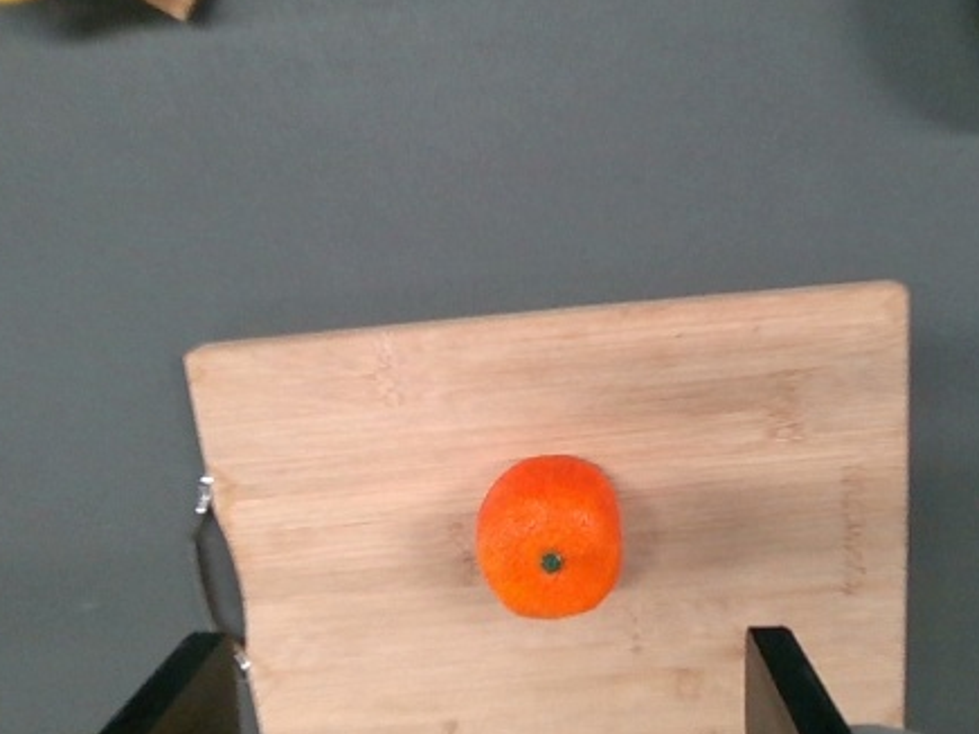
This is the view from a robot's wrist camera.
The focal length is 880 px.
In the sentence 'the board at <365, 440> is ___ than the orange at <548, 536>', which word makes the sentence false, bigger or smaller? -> smaller
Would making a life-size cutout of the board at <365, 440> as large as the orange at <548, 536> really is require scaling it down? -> yes
